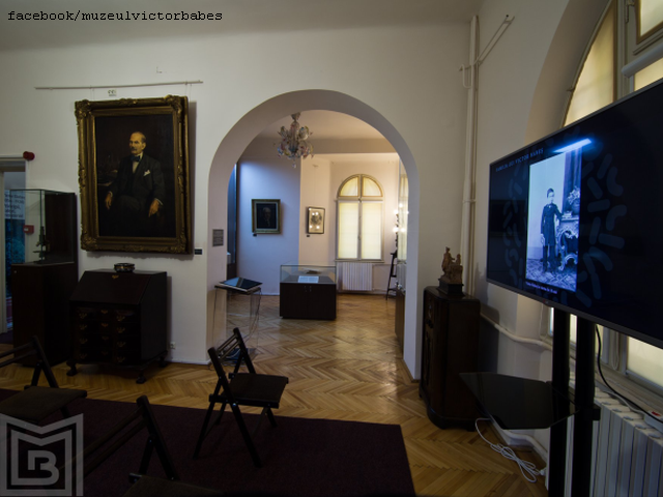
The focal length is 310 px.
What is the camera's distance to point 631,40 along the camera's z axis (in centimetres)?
173

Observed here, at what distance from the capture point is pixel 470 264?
3.31m

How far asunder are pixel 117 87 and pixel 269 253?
5.26 metres

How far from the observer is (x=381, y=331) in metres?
5.65

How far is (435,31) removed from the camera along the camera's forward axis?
352 cm

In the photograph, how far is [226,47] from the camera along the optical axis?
151 inches

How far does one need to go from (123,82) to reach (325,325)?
4.84m

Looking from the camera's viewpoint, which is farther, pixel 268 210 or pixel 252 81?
pixel 268 210

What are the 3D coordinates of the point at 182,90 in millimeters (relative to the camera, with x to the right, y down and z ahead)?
(-1865, -1981, 3924)

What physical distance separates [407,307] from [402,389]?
0.97 meters

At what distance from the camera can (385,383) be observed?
3613mm

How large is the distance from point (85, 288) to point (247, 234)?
17.0ft

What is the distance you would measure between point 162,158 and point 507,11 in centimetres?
392

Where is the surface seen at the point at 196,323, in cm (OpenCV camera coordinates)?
(-172, 96, 399)

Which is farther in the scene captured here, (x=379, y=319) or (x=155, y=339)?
(x=379, y=319)

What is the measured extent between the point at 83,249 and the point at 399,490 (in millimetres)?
4548

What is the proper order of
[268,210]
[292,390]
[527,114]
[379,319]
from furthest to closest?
[268,210] > [379,319] > [292,390] > [527,114]

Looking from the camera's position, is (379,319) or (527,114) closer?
(527,114)

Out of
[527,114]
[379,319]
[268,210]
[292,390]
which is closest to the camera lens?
[527,114]

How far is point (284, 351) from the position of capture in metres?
4.57

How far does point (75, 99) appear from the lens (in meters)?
4.14

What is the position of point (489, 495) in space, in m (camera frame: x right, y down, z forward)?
(1.04, 1.62, 2.05)

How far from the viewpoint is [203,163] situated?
391 cm
